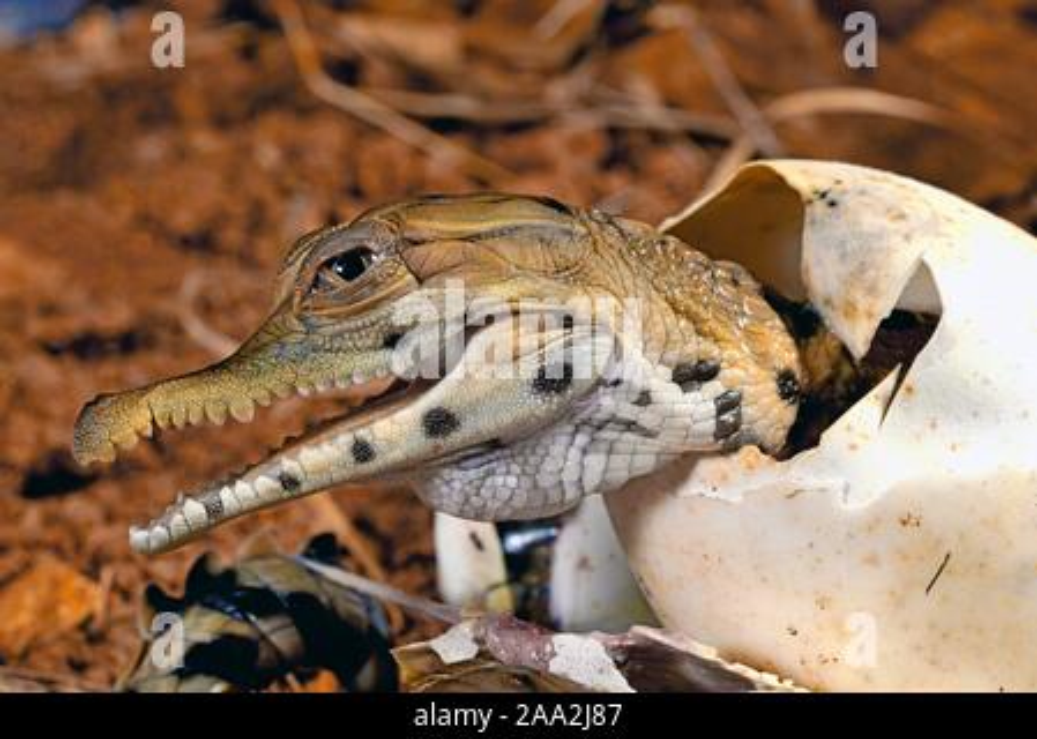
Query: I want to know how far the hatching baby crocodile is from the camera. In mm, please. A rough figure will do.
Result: about 172 millimetres
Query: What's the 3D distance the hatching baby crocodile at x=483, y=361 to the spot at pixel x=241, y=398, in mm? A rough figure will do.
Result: about 17 millimetres
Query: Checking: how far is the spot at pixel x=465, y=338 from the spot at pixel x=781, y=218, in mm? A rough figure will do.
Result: about 38 millimetres
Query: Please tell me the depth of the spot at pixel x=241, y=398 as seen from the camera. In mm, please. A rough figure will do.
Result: about 169 millimetres
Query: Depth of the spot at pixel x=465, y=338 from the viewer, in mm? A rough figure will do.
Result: about 173 millimetres
